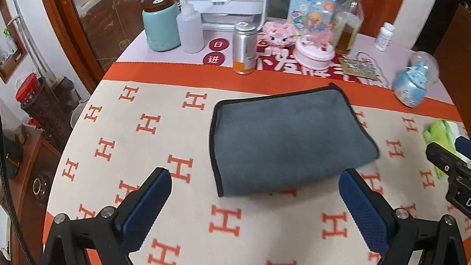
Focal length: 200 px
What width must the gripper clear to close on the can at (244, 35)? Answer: 51 mm
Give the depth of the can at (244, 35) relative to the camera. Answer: 385 mm
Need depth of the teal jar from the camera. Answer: 419 mm
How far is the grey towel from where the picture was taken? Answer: 343 mm
